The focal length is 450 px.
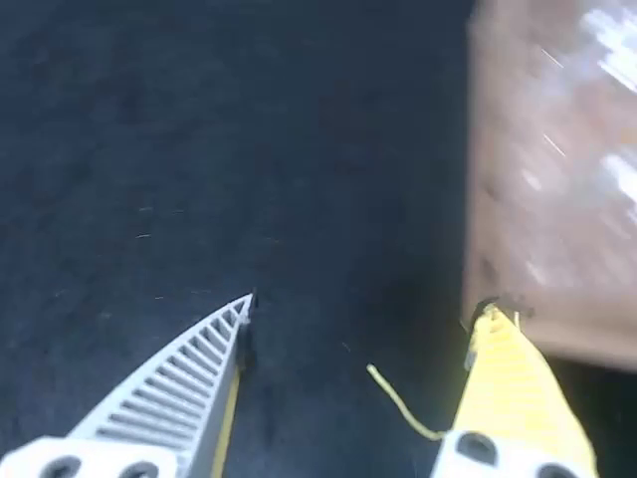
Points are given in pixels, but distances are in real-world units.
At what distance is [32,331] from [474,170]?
0.229 meters

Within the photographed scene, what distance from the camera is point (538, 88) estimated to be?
0.230 m

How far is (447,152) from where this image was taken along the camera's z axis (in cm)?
22.8

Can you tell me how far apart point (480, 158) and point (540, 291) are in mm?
69

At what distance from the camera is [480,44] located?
237 millimetres

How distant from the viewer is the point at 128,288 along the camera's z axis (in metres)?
0.221

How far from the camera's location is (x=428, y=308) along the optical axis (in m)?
0.213

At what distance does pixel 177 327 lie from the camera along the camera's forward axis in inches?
8.54

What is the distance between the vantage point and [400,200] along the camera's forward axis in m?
0.224

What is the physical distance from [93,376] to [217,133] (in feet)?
0.438

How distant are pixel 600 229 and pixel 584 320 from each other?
0.144 feet

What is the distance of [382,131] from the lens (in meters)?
0.232

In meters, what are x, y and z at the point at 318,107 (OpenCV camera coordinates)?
(0.005, -0.067, 0.237)

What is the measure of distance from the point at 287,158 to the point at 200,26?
92mm

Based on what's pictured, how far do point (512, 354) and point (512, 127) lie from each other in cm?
15.6

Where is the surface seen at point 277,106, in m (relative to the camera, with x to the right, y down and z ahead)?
(-0.016, -0.068, 0.238)

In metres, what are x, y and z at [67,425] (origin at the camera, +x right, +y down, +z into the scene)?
(-0.112, 0.088, 0.210)

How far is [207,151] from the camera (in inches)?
9.23
